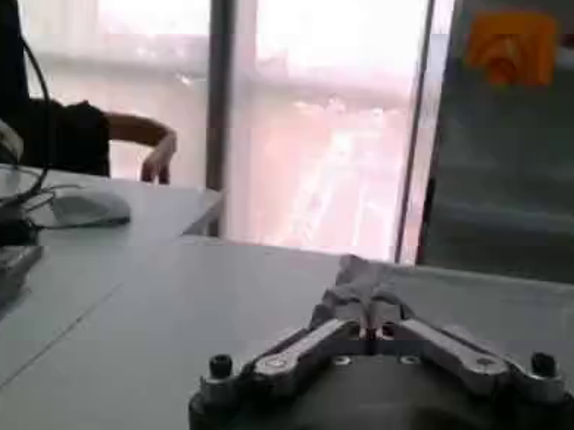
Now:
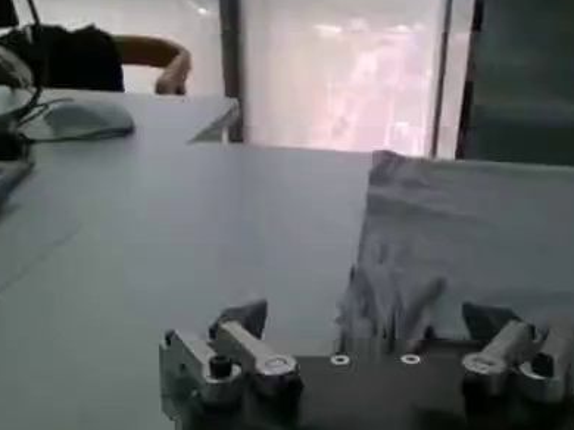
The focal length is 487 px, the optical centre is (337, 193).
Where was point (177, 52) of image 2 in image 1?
[165, 133]
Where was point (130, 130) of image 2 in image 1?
[126, 219]
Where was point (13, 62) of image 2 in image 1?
[5, 131]
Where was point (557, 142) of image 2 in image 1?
[512, 239]
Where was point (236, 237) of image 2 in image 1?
[222, 331]
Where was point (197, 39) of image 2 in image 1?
[184, 116]
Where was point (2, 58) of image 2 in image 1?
out of view
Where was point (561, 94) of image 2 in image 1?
[514, 200]
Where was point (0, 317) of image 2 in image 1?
[24, 394]
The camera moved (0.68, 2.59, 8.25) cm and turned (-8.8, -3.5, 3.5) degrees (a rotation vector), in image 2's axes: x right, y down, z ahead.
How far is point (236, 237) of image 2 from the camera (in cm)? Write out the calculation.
Same point in image 1: (222, 331)
Lens distortion: small
Corrected for the turn = (222, 331) rotated by (8.8, 3.5, -3.5) degrees = (262, 257)
Parallax in x = 262 − 236 = 26 px
Pixels from centre = 262 − 337 = -75 px
Depth = (focal length × move right − pixels from centre × move ahead) / parallax = (487 × 0.68 − (-75) × 8.25) / 26 = (331.16 − (-618.75)) / 26 = 949.91 / 26 = 36.5 cm
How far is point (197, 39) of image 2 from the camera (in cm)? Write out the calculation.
Same point in image 1: (184, 116)
Lens distortion: small
Corrected for the turn = (184, 116) rotated by (8.8, 3.5, -3.5) degrees = (205, 48)
Parallax in y = 48 − 39 = 9 px, too small to triangulate
Depth ≈ 166.0 cm
